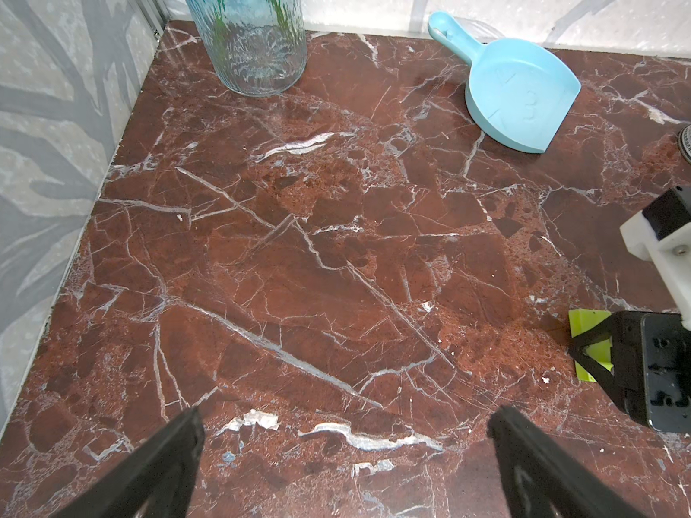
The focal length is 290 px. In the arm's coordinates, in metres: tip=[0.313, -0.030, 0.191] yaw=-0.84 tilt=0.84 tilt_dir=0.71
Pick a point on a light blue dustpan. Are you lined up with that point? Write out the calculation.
Light blue dustpan: pixel (523, 87)
Where the gripper would land if lowered straight down: (341, 394)
Offset right in the image ≈ 0.235 m
Offset up in the image ≈ 0.346 m
Image right, in the arm's axes = (cos(yaw), sin(yaw)) = (cos(-0.84), sin(-0.84)) = (0.667, -0.745)
Image up, in the arm's axes = (-sin(yaw), cos(yaw)) = (0.745, 0.667)
Move = offset right × image right + offset up × image up = 0.235 × (0.667, -0.745) + 0.346 × (0.745, 0.667) = (0.415, 0.056) m
New position = tip + move = (0.313, -0.030) + (0.415, 0.056) = (0.728, 0.026) m
Distance to move = √(0.415² + 0.056²) = 0.419 m
Lined up (within 0.02 m)? 0.419 ≥ 0.02, so no
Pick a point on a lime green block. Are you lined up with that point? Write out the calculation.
Lime green block: pixel (583, 319)
Where the gripper would land if lowered straight down: (341, 394)
Offset right in the image ≈ 0.228 m
Offset up in the image ≈ 0.061 m
Image right, in the arm's axes = (cos(yaw), sin(yaw)) = (cos(-0.84), sin(-0.84)) = (0.667, -0.745)
Image up, in the arm's axes = (-sin(yaw), cos(yaw)) = (0.745, 0.667)
Move = offset right × image right + offset up × image up = 0.228 × (0.667, -0.745) + 0.061 × (0.745, 0.667) = (0.198, -0.129) m
New position = tip + move = (0.313, -0.030) + (0.198, -0.129) = (0.511, -0.159) m
Distance to move = √(0.198² + (-0.129)²) = 0.236 m
Lined up (within 0.02 m)? 0.236 ≥ 0.02, so no
